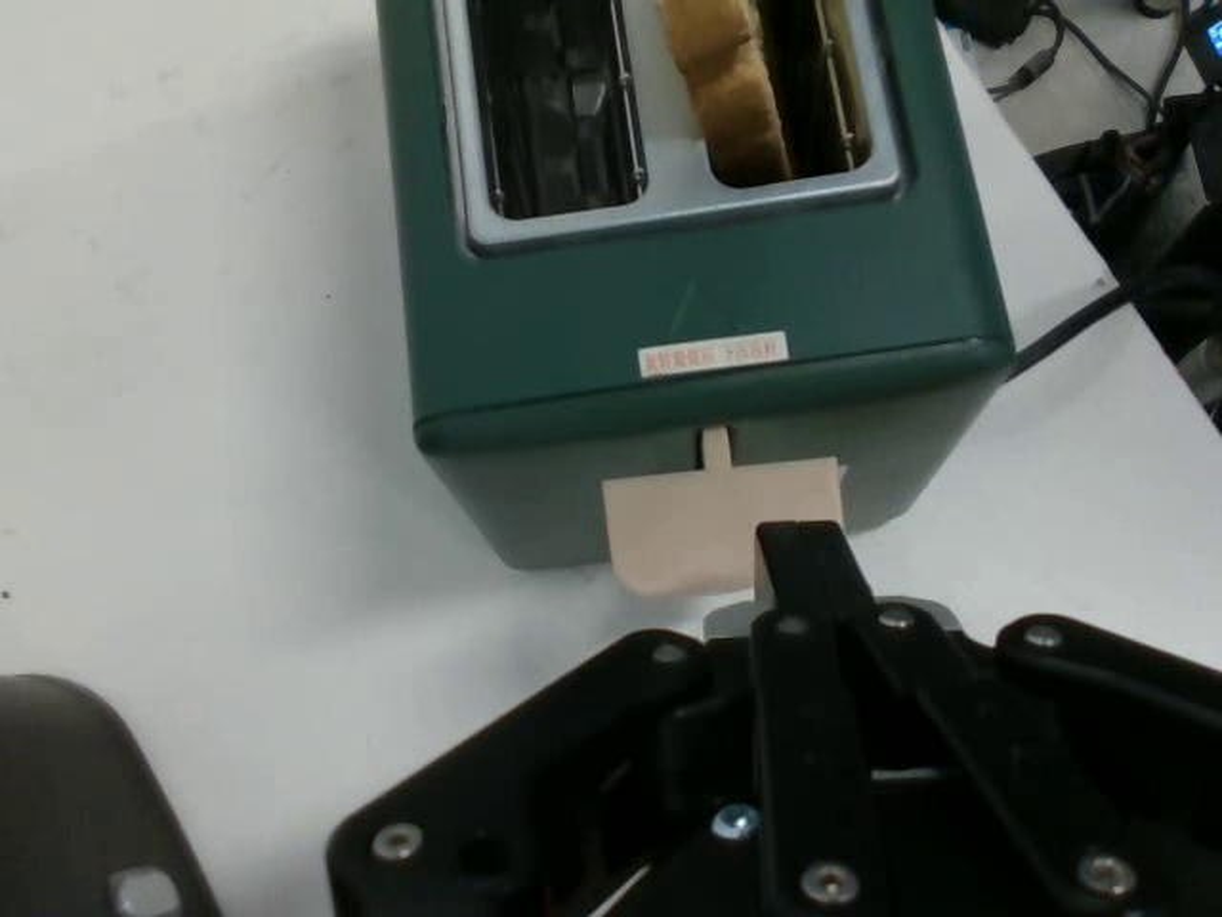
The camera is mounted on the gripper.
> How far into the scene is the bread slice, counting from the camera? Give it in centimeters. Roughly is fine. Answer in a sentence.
The bread slice appears at a camera distance of 23 centimeters.
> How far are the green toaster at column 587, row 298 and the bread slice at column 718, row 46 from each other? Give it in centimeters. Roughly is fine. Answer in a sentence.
The distance separating the green toaster at column 587, row 298 and the bread slice at column 718, row 46 is roughly 6 centimeters.
